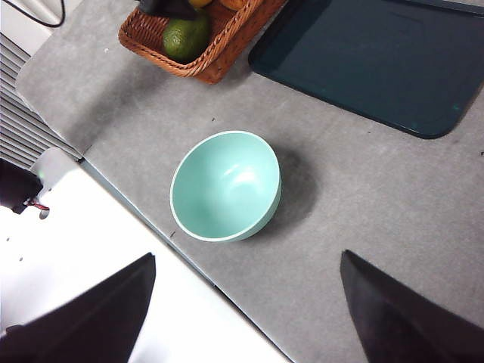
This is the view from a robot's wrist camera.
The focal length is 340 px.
(1) Across and up/down, how far is the avocado at (185, 35) from where the TCP is pointing in metres?
Solution: 0.086 m to the left, then 0.087 m up
(2) How much left-right adjustment before the fingers are lined up with the bowl at (225, 185) in metres?
Solution: 0.026 m to the left
(3) Along the approach direction, how far must the gripper still advance to reach the avocado at (185, 35) in metres?
Solution: 0.411 m
(4) How far ahead of your fingertips is the bowl at (225, 185), counting only the way the gripper faces in metres?
Solution: 0.265 m
